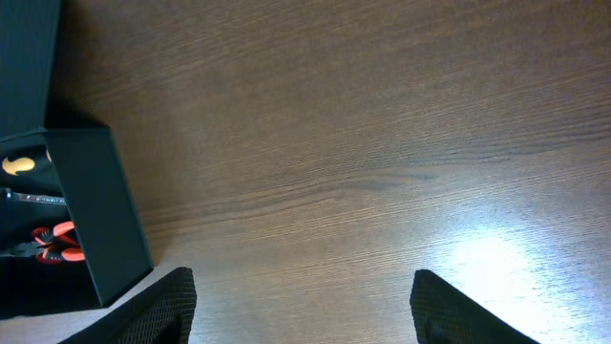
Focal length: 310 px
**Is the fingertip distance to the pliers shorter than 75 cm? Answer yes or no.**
yes

